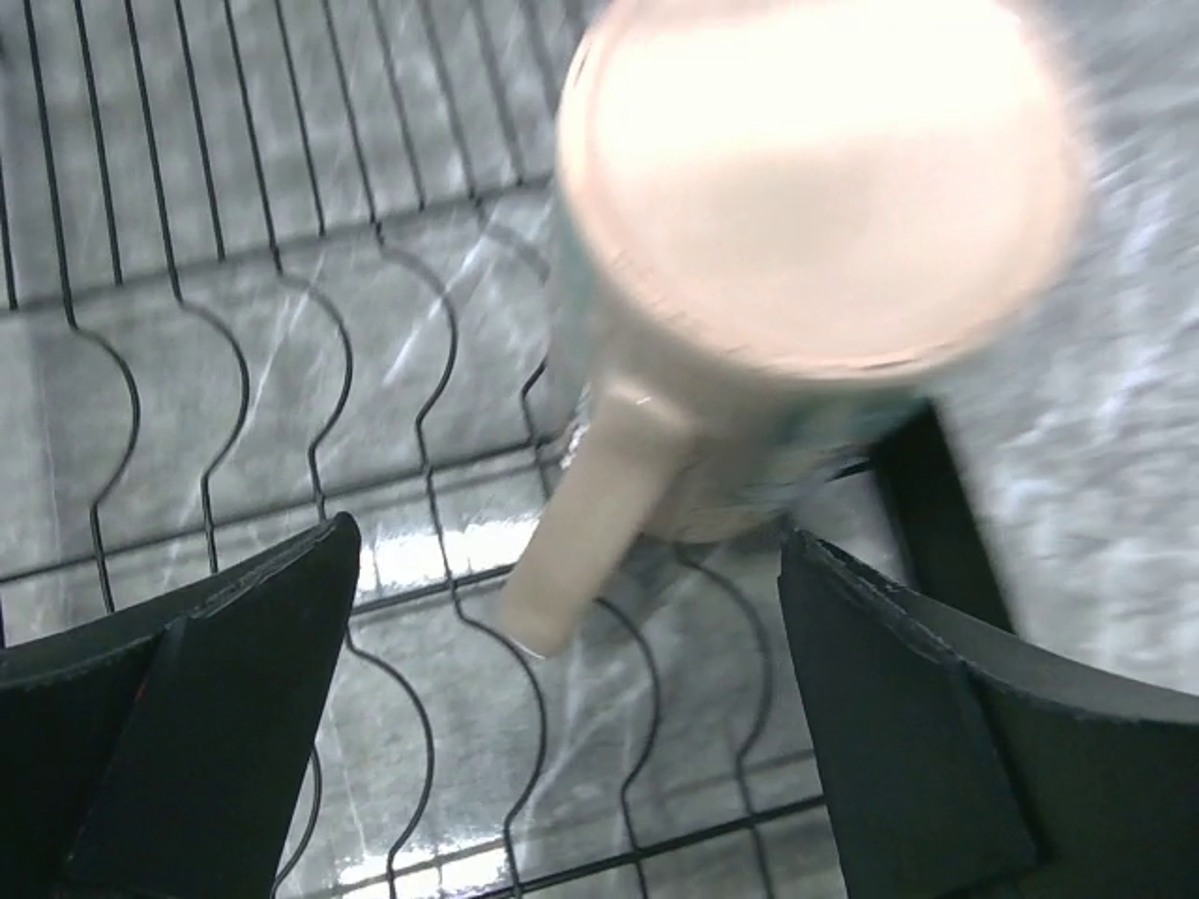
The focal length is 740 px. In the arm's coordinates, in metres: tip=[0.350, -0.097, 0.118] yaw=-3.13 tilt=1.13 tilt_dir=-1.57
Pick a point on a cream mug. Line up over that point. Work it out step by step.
Cream mug: at (817, 195)
Where the gripper would land: (567, 541)
Offset right in the image ≈ 0.035 m
Offset up in the image ≈ 0.042 m
Image right, in the arm's axes = (cos(yaw), sin(yaw)) = (cos(-3.13), sin(-3.13)) = (-1.000, -0.012)
Image up, in the arm's axes = (-sin(yaw), cos(yaw)) = (0.012, -1.000)
Move = offset right * image right + offset up * image up = 0.035 * (-1.000, -0.012) + 0.042 * (0.012, -1.000) = (-0.034, -0.042) m
Goal = tip + move = (0.350, -0.097) + (-0.034, -0.042) = (0.316, -0.139) m
Length of the move = sqrt((-0.034)^2 + (-0.042)^2) = 0.054 m
Lined up before moving (within 0.02 m)? 0.054 >= 0.02, so no
